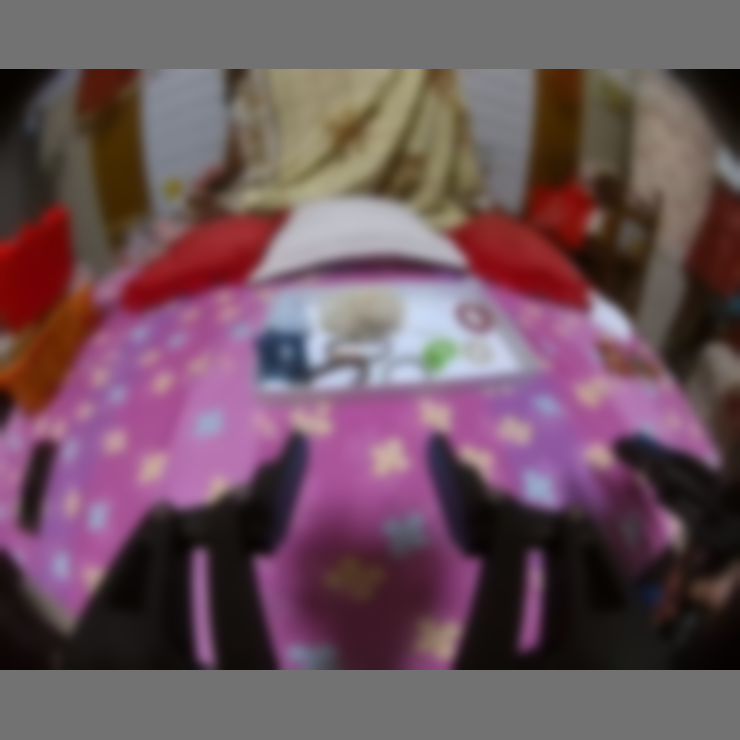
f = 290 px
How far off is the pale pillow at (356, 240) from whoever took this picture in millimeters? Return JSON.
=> {"value_mm": 490}
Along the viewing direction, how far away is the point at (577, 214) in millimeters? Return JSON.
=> {"value_mm": 824}
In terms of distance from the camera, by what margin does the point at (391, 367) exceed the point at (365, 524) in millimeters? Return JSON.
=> {"value_mm": 126}
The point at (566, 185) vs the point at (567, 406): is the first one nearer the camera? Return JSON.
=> {"value": false}
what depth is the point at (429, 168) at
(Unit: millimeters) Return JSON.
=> {"value_mm": 848}
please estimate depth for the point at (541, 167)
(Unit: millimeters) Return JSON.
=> {"value_mm": 919}
